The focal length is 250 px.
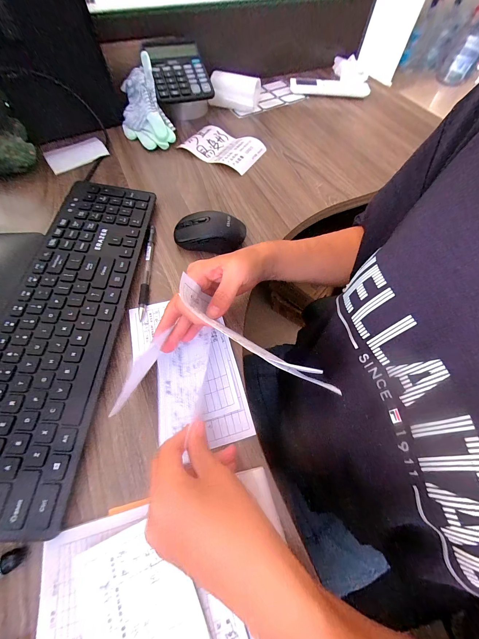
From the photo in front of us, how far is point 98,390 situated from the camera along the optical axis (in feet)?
0.845

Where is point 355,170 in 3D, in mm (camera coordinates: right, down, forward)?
(220, -283, 466)

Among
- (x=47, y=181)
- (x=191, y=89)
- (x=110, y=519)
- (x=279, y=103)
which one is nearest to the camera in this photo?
(x=110, y=519)

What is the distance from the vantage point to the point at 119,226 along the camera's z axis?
1.164 ft

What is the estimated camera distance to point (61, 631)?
0.587 ft

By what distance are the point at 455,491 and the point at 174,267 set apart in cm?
34.4

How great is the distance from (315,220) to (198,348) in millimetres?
304

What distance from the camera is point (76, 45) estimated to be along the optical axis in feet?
1.334

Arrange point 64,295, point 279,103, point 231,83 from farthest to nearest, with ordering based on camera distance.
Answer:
point 279,103, point 231,83, point 64,295

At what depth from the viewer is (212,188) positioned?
1.412 ft

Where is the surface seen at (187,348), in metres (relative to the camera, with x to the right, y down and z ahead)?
(-0.059, 0.033, 0.283)

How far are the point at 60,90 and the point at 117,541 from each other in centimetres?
68.0

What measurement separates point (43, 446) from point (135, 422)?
0.249ft

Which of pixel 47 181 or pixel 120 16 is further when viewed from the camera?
pixel 120 16

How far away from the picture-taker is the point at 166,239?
0.371 metres

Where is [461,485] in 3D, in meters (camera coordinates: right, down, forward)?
(0.115, 0.086, 0.127)

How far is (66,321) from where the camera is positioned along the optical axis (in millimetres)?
276

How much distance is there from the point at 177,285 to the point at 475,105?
0.315 meters

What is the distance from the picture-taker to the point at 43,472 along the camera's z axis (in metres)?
0.212

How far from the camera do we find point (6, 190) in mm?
426

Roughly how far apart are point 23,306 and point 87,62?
18.36 inches

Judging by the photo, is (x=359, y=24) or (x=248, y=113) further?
(x=359, y=24)

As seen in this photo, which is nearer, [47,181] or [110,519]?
[110,519]
